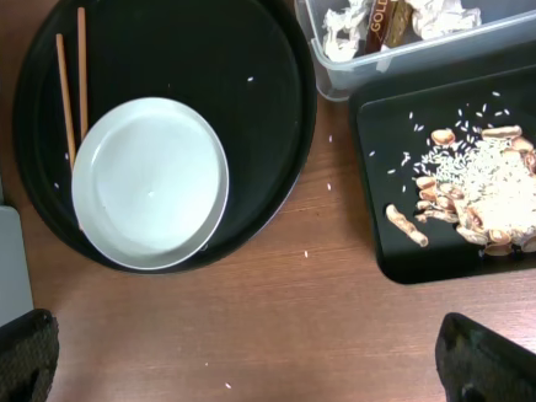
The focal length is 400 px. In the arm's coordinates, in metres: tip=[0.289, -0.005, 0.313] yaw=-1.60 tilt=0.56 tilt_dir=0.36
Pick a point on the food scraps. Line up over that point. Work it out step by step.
Food scraps: at (494, 187)
Where the gripper would land: (319, 245)
Error right in the picture ≈ 0.163 m
Error up in the picture ≈ 0.058 m
Picture right, in the arm's axes = (cos(yaw), sin(yaw)) = (cos(-1.60), sin(-1.60)) = (-0.029, -1.000)
Picture up, in the arm's axes = (-sin(yaw), cos(yaw)) = (1.000, -0.029)
Move = error right × picture right + error up × picture up = 0.163 × (-0.029, -1.000) + 0.058 × (1.000, -0.029) = (0.053, -0.165) m
New position = tip + move = (0.289, -0.005) + (0.053, -0.165) = (0.342, -0.170) m
Distance to move = √(0.053² + (-0.165)²) = 0.173 m
Lined up already (within 0.02 m)? 0.173 ≥ 0.02, so no
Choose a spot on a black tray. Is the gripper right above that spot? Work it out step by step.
Black tray: at (395, 248)
Where the gripper would land: (319, 245)
Error right in the picture ≈ 0.074 m
Error up in the picture ≈ -0.002 m
Picture right, in the arm's axes = (cos(yaw), sin(yaw)) = (cos(-1.60), sin(-1.60)) = (-0.029, -1.000)
Picture up, in the arm's axes = (-sin(yaw), cos(yaw)) = (1.000, -0.029)
Move = error right × picture right + error up × picture up = 0.074 × (-0.029, -1.000) + (-0.002) × (1.000, -0.029) = (-0.004, -0.074) m
New position = tip + move = (0.289, -0.005) + (-0.004, -0.074) = (0.285, -0.079) m
Distance to move = √((-0.004)² + (-0.074)²) = 0.074 m
Lined up (within 0.02 m)? 0.074 ≥ 0.02, so no
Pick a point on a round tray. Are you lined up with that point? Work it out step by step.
Round tray: at (261, 76)
Where the gripper would land: (319, 245)
Error right in the picture ≈ -0.060 m
Error up in the picture ≈ 0.179 m
Picture right, in the arm's axes = (cos(yaw), sin(yaw)) = (cos(-1.60), sin(-1.60)) = (-0.029, -1.000)
Picture up, in the arm's axes = (-sin(yaw), cos(yaw)) = (1.000, -0.029)
Move = error right × picture right + error up × picture up = -0.060 × (-0.029, -1.000) + 0.179 × (1.000, -0.029) = (0.181, 0.055) m
New position = tip + move = (0.289, -0.005) + (0.181, 0.055) = (0.470, 0.050) m
Distance to move = √(0.181² + 0.055²) = 0.189 m
Lined up (within 0.02 m)? 0.189 ≥ 0.02, so no
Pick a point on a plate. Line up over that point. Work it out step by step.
Plate: at (150, 181)
Where the gripper would land: (319, 245)
Error right in the picture ≈ -0.186 m
Error up in the picture ≈ 0.068 m
Picture right, in the arm's axes = (cos(yaw), sin(yaw)) = (cos(-1.60), sin(-1.60)) = (-0.029, -1.000)
Picture up, in the arm's axes = (-sin(yaw), cos(yaw)) = (1.000, -0.029)
Move = error right × picture right + error up × picture up = -0.186 × (-0.029, -1.000) + 0.068 × (1.000, -0.029) = (0.073, 0.184) m
New position = tip + move = (0.289, -0.005) + (0.073, 0.184) = (0.362, 0.179) m
Distance to move = √(0.073² + 0.184²) = 0.198 m
Lined up already (within 0.02 m)? 0.198 ≥ 0.02, so no
